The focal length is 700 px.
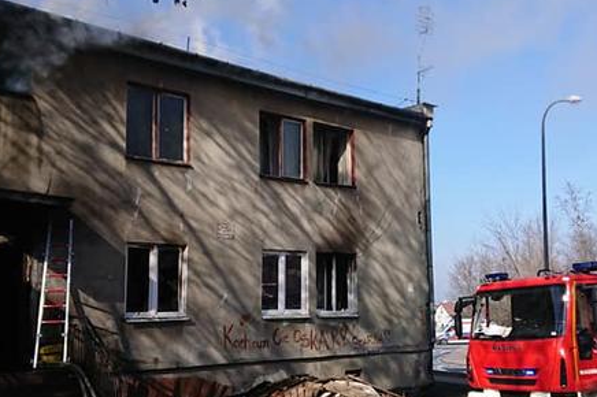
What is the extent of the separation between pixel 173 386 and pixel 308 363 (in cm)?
339

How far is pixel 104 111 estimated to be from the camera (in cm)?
1341

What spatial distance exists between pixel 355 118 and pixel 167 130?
5186mm

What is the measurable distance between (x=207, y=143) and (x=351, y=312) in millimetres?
5322

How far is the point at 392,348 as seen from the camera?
17179 mm

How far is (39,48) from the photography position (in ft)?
41.7

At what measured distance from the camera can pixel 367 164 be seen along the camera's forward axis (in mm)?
17575

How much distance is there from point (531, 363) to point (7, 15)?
1017 cm

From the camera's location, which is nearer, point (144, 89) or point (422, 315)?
point (144, 89)

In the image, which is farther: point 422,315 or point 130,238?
point 422,315

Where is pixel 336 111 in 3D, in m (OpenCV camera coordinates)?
(0.93, -2.12, 17.13)

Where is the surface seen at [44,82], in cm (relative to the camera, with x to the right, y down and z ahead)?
(-442, -201, 1269)

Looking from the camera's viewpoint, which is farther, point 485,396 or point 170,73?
point 170,73

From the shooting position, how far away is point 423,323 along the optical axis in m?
18.0

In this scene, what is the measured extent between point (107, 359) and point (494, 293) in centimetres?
678

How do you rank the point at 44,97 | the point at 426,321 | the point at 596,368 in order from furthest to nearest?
1. the point at 426,321
2. the point at 44,97
3. the point at 596,368

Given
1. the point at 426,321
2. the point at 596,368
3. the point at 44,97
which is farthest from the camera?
the point at 426,321

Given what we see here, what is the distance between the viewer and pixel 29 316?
11991mm

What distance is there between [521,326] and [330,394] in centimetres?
436

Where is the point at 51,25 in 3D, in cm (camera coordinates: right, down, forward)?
(-428, -301, 1268)

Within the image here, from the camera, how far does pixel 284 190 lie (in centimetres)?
1583

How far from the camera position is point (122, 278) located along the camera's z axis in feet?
43.0

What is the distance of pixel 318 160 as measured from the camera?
16.9 m
